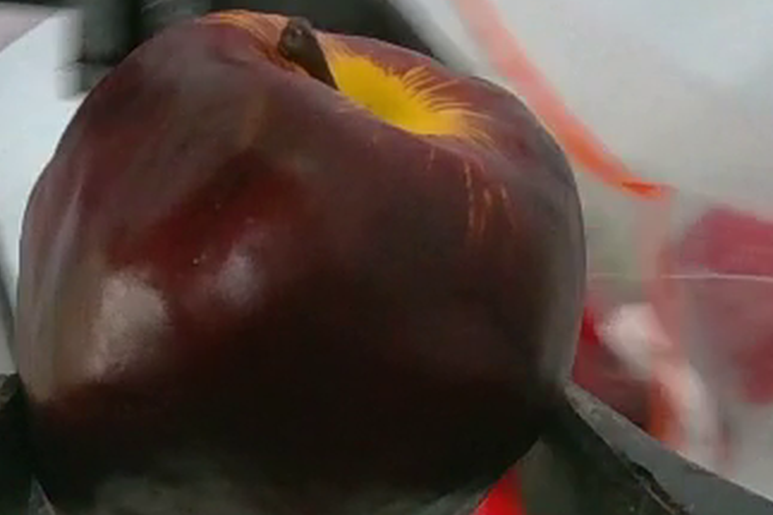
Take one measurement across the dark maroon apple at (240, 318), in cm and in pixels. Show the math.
True size ≈ 6.5 cm
Edge pixels: (23, 260), (557, 403)
Size in pixels = √((557 − 23)² + (403 − 260)²) = 553 px
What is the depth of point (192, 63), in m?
0.110
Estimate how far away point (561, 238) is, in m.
0.115
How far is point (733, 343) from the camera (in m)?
0.433
